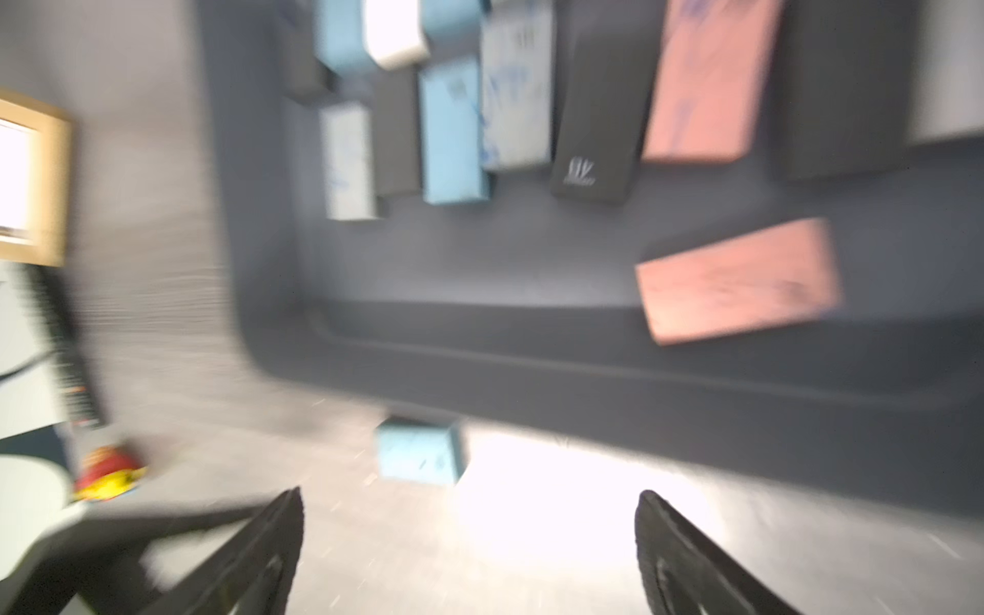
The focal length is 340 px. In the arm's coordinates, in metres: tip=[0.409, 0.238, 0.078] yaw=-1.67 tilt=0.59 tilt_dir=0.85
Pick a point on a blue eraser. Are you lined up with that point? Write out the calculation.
Blue eraser: at (418, 449)
Spot straight below the gripper: (545, 418)
Error right in the picture: about -0.059 m
Error up in the picture: about -0.023 m
Picture right, in the arm's axes = (cos(yaw), sin(yaw)) = (cos(-1.67), sin(-1.67)) = (-0.099, -0.995)
Picture up, in the arm's axes = (-sin(yaw), cos(yaw)) = (0.995, -0.099)
Move = error right * picture right + error up * picture up = -0.059 * (-0.099, -0.995) + (-0.023) * (0.995, -0.099) = (-0.017, 0.061) m
New position = tip + move = (0.409, 0.238) + (-0.017, 0.061) = (0.392, 0.299) m
Length of the move = sqrt((-0.017)^2 + 0.061^2) = 0.063 m
Lined up (within 0.02 m)? 0.063 >= 0.02, so no
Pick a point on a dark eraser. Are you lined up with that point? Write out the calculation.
Dark eraser: at (394, 88)
Spot straight below the gripper: (545, 418)
Error right in the picture: about -0.065 m
Error up in the picture: about 0.129 m
Picture right, in the arm's axes = (cos(yaw), sin(yaw)) = (cos(-1.67), sin(-1.67)) = (-0.099, -0.995)
Picture up, in the arm's axes = (-sin(yaw), cos(yaw)) = (0.995, -0.099)
Move = error right * picture right + error up * picture up = -0.065 * (-0.099, -0.995) + 0.129 * (0.995, -0.099) = (0.135, 0.052) m
New position = tip + move = (0.409, 0.238) + (0.135, 0.052) = (0.544, 0.290) m
Length of the move = sqrt(0.135^2 + 0.052^2) = 0.145 m
Lined up (within 0.02 m)? 0.145 >= 0.02, so no
